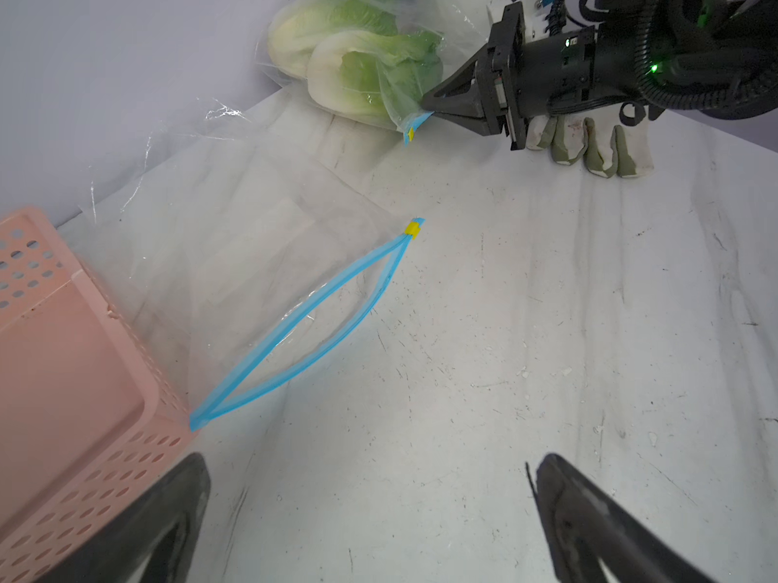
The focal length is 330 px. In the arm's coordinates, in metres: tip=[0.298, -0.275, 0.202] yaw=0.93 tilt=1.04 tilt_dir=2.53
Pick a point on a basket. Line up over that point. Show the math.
Basket: at (20, 379)
Where the gripper would land: (394, 495)
Gap right in the image ≈ -0.353 m
Gap up in the image ≈ 0.091 m
Image right, in the arm's axes = (cos(yaw), sin(yaw)) = (cos(0.93), sin(0.93)) = (0.598, 0.802)
Image up, in the arm's axes = (-sin(yaw), cos(yaw)) = (-0.802, 0.598)
Move = gap right · image right + gap up · image up = -0.353 · (0.598, 0.802) + 0.091 · (-0.802, 0.598) = (-0.284, -0.229) m
Target = tip + move = (0.298, -0.275) + (-0.284, -0.229) = (0.014, -0.504) m
Distance to move = √((-0.284)² + (-0.229)²) = 0.365 m
Lined up before moving (within 0.02 m)? 0.365 ≥ 0.02, so no
